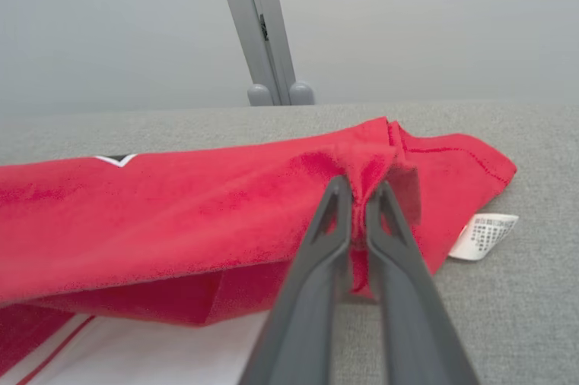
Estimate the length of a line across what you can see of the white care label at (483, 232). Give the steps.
Physical size ≈ 3.3 cm
Edge pixels: (461, 260), (500, 213)
Apparent size = √((500 − 461)² + (260 − 213)²) = 61 px
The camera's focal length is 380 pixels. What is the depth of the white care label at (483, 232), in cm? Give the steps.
Depth = focal length × physical size ÷ apparent size = 380 × 3.3 ÷ 61 = 20.6 cm
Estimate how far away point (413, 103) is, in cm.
34.6
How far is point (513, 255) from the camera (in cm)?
20.3
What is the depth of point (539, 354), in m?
0.165
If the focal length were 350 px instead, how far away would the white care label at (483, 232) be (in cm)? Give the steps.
Depth = focal length × physical size ÷ apparent size = 350 × 3.3 ÷ 61 = 18.9 cm
